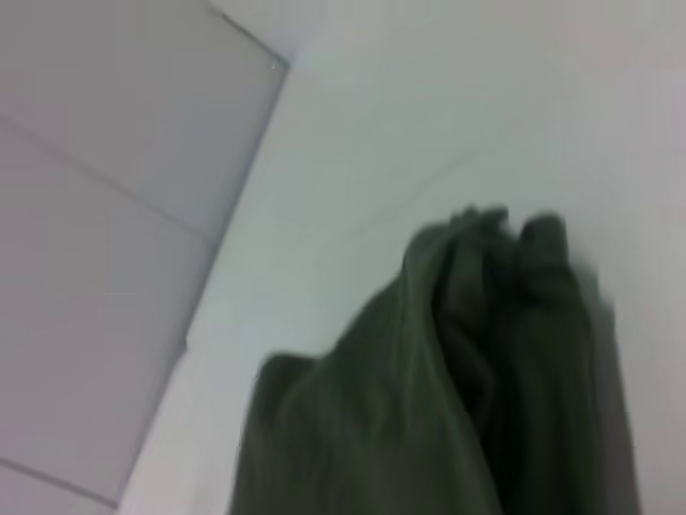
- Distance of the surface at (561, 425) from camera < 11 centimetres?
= No.
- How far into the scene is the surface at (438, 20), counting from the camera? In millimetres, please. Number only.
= 643
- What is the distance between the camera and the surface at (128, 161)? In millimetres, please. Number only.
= 976
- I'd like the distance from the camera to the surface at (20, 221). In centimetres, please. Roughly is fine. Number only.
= 86
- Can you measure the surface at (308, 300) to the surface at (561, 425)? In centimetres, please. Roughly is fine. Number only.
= 36
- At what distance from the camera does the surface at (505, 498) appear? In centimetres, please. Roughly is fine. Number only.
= 26
